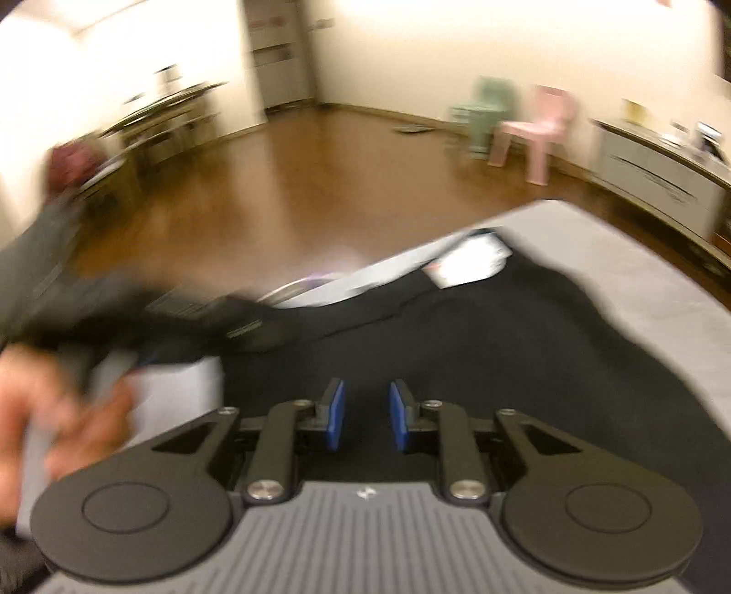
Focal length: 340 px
How far from the camera would you say the spot at pixel (x=532, y=354) is?
A: 0.8 feet B: 0.4 feet
A
the depth at the spot at pixel (x=267, y=231)?
A: 8.8 feet B: 1.4 feet C: 4.7 feet D: 2.6 feet
C
I want to know how far the spot at pixel (x=329, y=190) is from the camera.
A: 5.5 feet B: 9.8 feet
A
Check whether the distance from the camera to the spot at pixel (x=413, y=219) exceeds 2 feet.
A: No B: Yes
B
Which is at less depth: the spot at pixel (x=627, y=246) or the spot at pixel (x=378, y=218)?
A: the spot at pixel (x=378, y=218) B: the spot at pixel (x=627, y=246)
B
Straight-line distance, the spot at pixel (x=267, y=231) to the spot at pixel (x=329, y=190)?
A: 0.7 feet B: 2.9 feet C: 6.1 feet D: 1.4 feet
D
